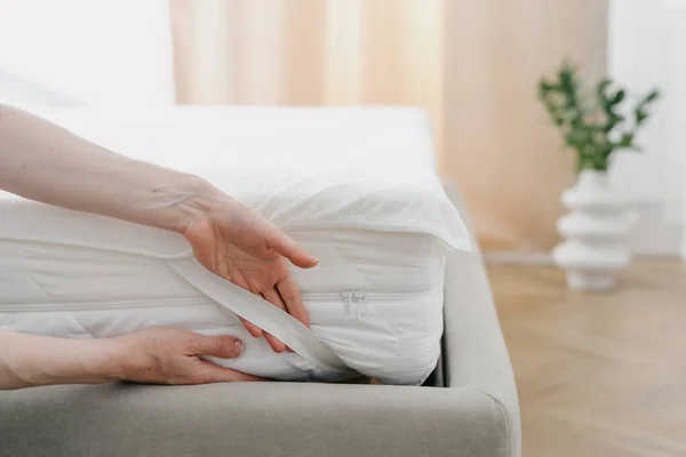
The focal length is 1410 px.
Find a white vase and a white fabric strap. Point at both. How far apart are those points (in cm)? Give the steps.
White vase: pixel (593, 233), depth ≈ 340.6 cm
White fabric strap: pixel (261, 314), depth ≈ 174.6 cm
Offset in the image plane ≈ 71.6 cm
Depth offset = 340.6 - 174.6 = 166.0 cm
Distance = sqrt(offset in the image plane^2 + depth offset^2) = sqrt(71.6^2 + 166.0^2) = 180.8 cm
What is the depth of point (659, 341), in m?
3.065
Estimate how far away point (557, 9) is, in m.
3.735
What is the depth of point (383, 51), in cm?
381.4
